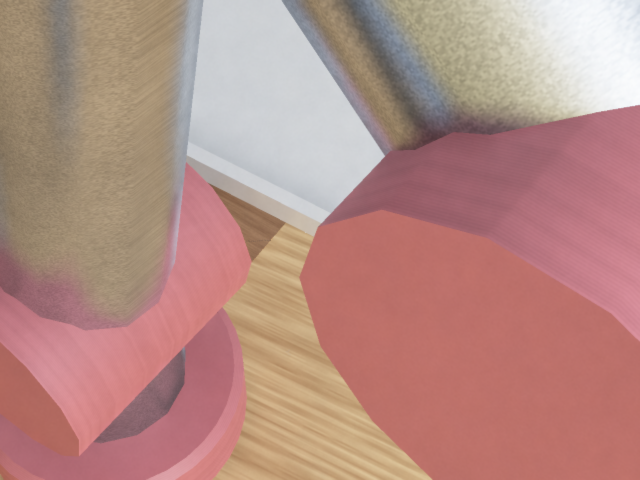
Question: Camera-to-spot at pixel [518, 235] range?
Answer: 7.6 inches

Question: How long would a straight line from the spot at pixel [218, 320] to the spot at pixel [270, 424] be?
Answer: 2.2 inches

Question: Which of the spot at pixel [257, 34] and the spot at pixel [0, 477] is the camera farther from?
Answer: the spot at pixel [257, 34]

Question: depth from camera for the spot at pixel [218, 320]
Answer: 24.0 inches

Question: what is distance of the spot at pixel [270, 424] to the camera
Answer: 24.4 inches

